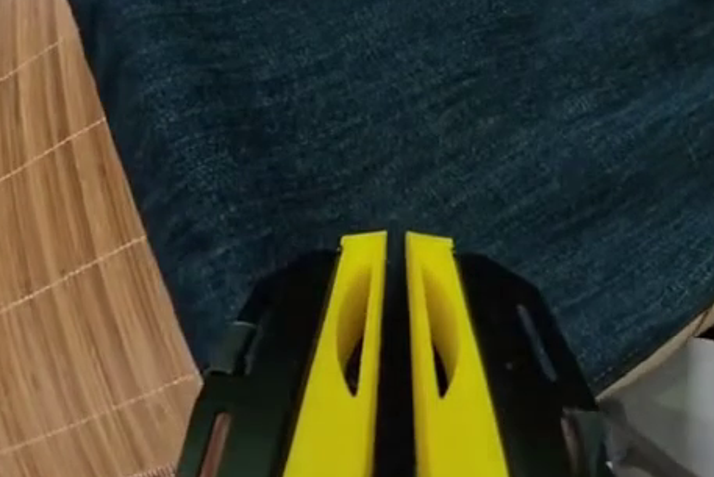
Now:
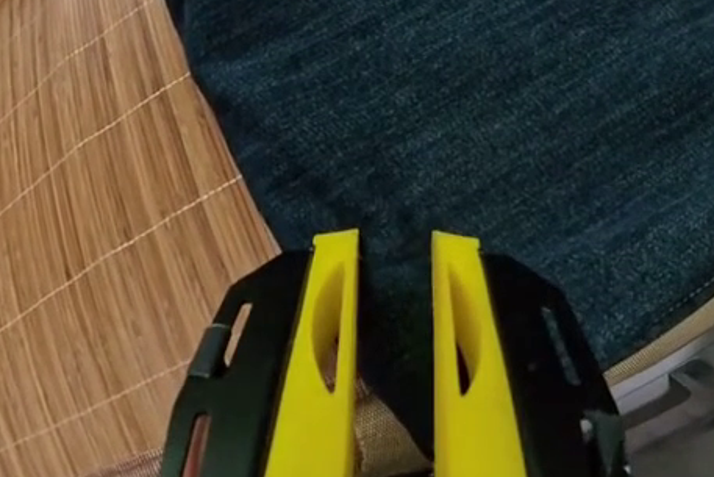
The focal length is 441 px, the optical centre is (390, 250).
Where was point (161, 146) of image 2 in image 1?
[65, 199]
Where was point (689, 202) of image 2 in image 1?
[578, 304]
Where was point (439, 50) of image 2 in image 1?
[343, 131]
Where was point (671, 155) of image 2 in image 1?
[565, 253]
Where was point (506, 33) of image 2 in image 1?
[413, 117]
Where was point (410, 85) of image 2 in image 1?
[308, 167]
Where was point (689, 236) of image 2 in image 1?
[573, 341]
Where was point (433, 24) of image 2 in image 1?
[340, 101]
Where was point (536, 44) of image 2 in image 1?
[442, 131]
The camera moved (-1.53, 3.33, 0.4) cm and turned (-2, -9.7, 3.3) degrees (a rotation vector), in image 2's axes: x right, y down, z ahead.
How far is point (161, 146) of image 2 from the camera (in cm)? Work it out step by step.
In image 1: (65, 199)
Lens distortion: too large to triangulate
Depth ≈ 23.4 cm
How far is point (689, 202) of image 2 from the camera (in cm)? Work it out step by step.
In image 1: (578, 304)
Lens distortion: too large to triangulate
Depth ≈ 16.9 cm
